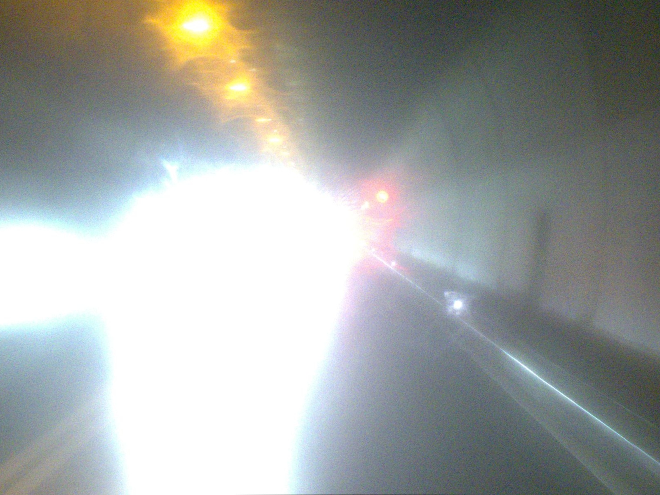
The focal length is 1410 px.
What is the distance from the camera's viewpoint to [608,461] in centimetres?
871

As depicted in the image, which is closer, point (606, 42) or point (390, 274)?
point (606, 42)

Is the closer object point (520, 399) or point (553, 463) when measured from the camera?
point (553, 463)

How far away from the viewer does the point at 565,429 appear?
10.3 metres

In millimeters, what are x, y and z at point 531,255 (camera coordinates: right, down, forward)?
(3425, 129, 24011)

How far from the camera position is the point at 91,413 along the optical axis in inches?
448

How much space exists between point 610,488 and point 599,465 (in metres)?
0.66

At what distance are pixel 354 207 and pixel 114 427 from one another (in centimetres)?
2222

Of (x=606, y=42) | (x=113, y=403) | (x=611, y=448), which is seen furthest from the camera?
(x=606, y=42)

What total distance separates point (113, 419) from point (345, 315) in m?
22.0

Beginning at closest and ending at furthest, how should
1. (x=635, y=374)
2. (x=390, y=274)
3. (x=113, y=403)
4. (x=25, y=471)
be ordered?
(x=25, y=471)
(x=113, y=403)
(x=635, y=374)
(x=390, y=274)

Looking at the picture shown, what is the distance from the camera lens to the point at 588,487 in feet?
28.1

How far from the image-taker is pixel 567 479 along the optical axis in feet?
28.4

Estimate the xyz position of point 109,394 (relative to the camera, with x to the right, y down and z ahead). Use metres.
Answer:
(-1.94, 1.29, 12.48)

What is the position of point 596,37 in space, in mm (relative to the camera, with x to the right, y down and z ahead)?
(3218, -2513, 17006)

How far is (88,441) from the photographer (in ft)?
32.8

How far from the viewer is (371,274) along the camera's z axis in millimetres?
32668

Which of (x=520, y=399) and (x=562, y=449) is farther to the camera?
(x=520, y=399)

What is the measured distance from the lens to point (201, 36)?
25.0 m

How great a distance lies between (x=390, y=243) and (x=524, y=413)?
20838mm

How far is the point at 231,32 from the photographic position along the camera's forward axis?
977 inches

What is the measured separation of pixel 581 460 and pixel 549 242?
48.2 feet

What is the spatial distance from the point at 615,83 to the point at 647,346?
422 centimetres
